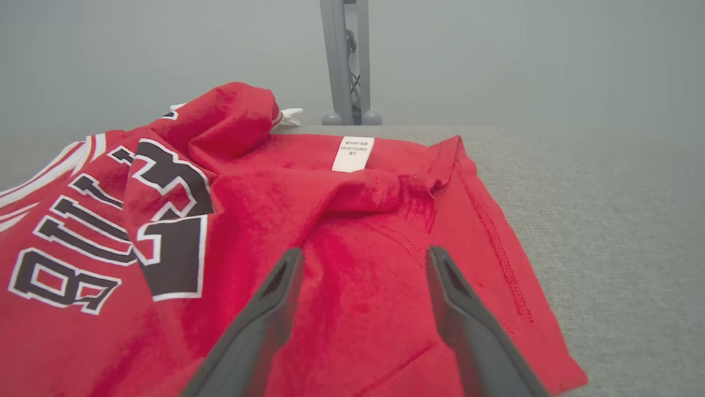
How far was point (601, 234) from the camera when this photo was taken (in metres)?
0.18

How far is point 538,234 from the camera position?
0.18 m

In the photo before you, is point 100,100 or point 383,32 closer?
point 383,32

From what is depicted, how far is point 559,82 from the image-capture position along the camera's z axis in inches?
19.89

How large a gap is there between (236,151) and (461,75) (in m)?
0.42

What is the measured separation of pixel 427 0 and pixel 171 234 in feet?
1.59

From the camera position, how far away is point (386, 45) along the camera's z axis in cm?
50.9

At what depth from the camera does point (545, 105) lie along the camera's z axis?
1.748 ft

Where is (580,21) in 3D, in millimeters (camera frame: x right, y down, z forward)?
(335, -261, 447)

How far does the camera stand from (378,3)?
0.47 metres

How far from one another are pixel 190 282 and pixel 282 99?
1.640 feet

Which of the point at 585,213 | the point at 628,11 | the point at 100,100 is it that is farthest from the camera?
the point at 100,100

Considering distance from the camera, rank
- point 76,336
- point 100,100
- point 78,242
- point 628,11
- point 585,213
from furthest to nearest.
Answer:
point 100,100
point 628,11
point 585,213
point 78,242
point 76,336

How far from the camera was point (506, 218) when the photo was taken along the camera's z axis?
18.9 centimetres

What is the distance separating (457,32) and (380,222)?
42.5cm

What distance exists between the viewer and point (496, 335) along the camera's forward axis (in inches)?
2.62

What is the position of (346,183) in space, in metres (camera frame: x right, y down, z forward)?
(-0.003, -0.008, 0.172)

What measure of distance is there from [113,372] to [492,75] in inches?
23.12

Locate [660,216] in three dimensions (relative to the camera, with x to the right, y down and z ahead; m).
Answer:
(0.205, 0.011, 0.188)

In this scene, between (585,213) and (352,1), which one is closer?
(585,213)

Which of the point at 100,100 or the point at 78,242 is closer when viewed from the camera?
the point at 78,242

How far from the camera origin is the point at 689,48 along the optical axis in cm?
44.1

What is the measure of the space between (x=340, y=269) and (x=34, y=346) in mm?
144
